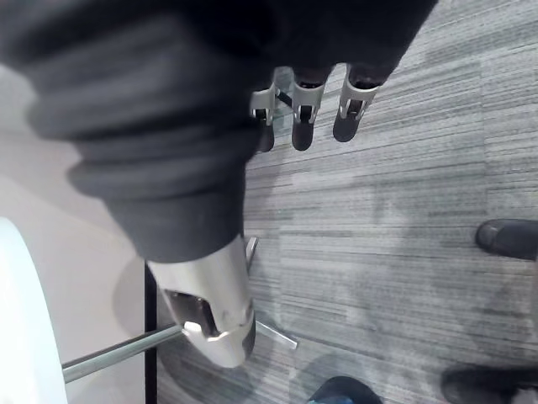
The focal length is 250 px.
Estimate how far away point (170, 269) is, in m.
0.064
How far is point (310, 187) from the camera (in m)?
0.677
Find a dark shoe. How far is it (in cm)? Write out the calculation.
Position in the image: (509, 238)
Edge pixels: (505, 256), (507, 219)
Apparent size = sqrt((507 - 505)^2 + (256 - 219)^2) = 37 px
Physical size ≈ 6.7 cm
Depth = focal length * physical size / apparent size = 250 * 6.7 / 37 = 45.3 cm
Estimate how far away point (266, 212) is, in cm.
75.1
